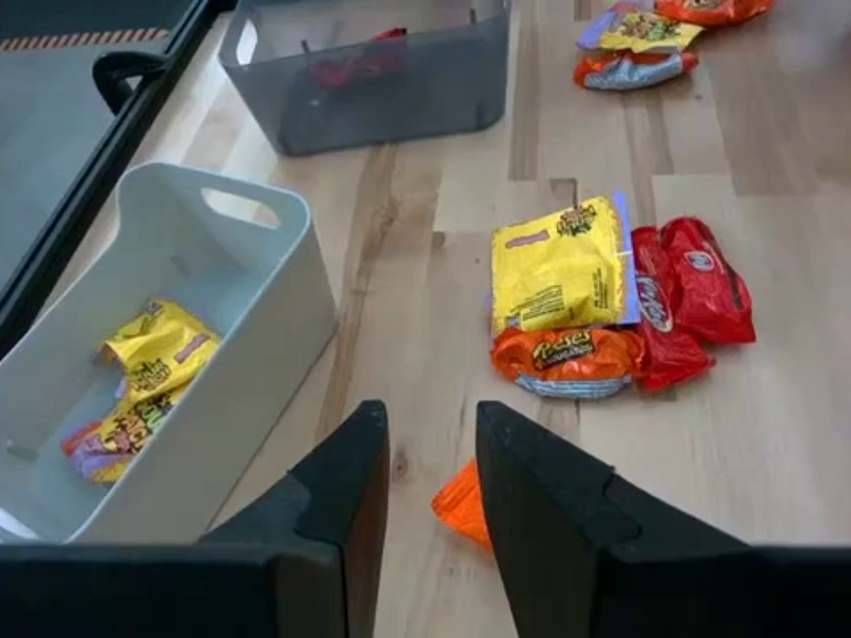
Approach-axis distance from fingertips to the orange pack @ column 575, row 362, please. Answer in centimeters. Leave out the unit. 15.4
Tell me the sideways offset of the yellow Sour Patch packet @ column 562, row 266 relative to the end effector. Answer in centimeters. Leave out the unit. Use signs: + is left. -8.3
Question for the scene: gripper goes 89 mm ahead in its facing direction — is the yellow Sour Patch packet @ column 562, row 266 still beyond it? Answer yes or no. yes
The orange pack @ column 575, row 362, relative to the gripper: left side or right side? right
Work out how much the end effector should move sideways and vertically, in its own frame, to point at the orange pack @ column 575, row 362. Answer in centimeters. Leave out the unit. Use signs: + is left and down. -8.2, 5.5
